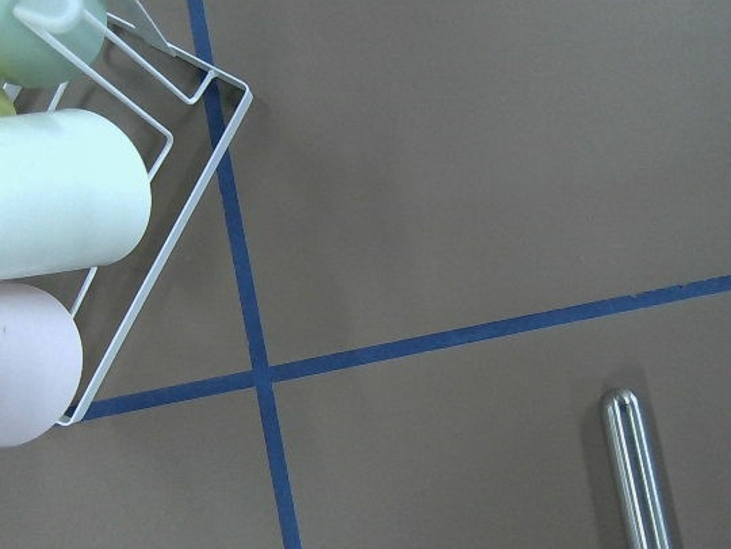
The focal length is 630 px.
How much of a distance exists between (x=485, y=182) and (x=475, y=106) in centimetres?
5.0

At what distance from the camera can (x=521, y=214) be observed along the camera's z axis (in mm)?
401

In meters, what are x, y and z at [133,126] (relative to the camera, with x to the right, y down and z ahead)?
(-0.146, -0.093, 0.402)

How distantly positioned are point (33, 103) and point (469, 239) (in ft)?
0.948

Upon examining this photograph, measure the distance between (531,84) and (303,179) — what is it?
6.34 inches

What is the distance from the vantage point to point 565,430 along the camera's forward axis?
39.0 centimetres

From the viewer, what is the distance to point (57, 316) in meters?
0.295

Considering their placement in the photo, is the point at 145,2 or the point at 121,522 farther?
the point at 145,2

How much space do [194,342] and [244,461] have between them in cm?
7.9

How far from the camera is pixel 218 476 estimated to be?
0.386 meters

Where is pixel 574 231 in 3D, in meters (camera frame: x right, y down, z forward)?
(0.135, -0.028, 0.401)

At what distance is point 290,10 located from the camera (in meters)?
0.410

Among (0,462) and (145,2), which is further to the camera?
(145,2)

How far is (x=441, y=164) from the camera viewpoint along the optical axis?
40.3 centimetres

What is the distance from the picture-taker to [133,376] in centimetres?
39.0

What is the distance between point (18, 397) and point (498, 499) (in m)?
0.270

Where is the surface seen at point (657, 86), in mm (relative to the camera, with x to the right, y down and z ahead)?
(193, -125, 409)

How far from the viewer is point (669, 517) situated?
0.383 m

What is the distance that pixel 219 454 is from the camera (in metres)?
0.387

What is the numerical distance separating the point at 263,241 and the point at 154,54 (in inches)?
5.45
